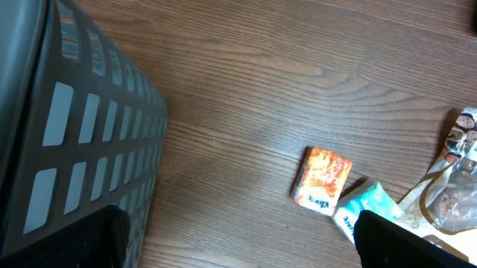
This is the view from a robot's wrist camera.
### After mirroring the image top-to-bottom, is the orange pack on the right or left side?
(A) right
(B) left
A

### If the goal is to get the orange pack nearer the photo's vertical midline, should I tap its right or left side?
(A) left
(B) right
B

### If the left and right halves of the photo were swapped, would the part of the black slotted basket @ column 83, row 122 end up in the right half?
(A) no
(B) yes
B

